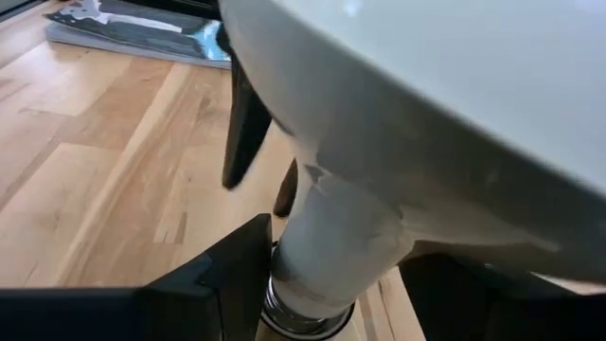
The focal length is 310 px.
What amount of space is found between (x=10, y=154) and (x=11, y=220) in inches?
2.39

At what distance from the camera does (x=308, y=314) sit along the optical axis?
0.364 feet

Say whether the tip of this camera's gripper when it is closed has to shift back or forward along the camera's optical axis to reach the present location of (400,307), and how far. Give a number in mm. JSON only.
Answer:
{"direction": "forward", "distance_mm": 92}

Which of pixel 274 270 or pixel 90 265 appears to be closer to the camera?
pixel 274 270

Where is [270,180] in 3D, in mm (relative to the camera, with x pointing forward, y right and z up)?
(259, -29, -6)

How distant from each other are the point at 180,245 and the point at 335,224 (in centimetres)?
15.0

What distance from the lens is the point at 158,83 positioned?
12.66 inches

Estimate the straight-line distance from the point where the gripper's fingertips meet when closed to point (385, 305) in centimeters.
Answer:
12.1

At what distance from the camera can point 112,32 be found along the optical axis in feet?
1.18

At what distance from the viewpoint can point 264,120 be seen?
0.10m

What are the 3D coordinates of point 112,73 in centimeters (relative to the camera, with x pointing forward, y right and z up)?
(31.4, -19.8, 10.3)

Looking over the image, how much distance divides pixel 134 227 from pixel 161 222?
16mm

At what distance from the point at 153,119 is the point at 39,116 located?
83 millimetres

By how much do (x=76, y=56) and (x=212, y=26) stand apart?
20.0 centimetres

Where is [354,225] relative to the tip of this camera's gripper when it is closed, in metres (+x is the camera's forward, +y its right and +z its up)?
(-0.038, 0.001, 0.006)

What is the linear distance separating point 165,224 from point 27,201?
82 mm

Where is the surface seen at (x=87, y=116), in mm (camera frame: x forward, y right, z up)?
(256, -183, 48)

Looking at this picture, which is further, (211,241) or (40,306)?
(211,241)

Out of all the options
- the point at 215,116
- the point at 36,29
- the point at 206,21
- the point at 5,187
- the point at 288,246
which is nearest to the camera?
the point at 288,246

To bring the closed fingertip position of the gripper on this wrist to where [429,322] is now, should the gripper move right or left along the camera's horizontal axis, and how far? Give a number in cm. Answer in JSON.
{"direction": "right", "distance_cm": 2.3}

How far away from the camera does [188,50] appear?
1.268ft

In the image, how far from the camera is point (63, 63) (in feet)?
1.00

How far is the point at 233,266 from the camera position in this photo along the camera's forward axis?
0.219ft

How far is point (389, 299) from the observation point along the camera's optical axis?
8.02 inches

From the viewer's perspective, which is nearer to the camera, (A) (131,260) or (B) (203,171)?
(A) (131,260)

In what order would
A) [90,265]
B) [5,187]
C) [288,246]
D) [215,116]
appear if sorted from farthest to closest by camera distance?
[215,116] > [5,187] > [90,265] > [288,246]

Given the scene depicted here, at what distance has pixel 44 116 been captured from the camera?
244mm
